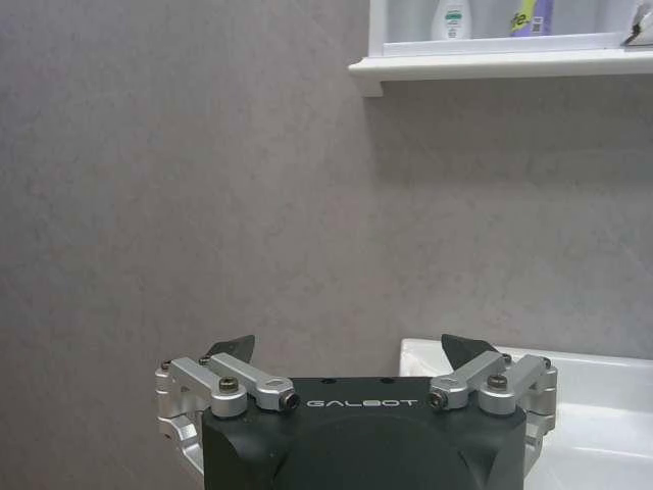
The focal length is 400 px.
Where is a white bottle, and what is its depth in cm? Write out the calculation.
Location: (452, 20)
Edges: (434, 19), (470, 19)
Span in pixels = 470 - 434 = 36 px
True span ~ 4.3 cm
Depth = focal length * true span / span in pixels = 400 * 4.3 / 36 = 47.8 cm
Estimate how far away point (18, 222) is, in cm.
73.0
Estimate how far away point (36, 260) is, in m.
0.740
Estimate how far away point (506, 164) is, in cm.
54.9
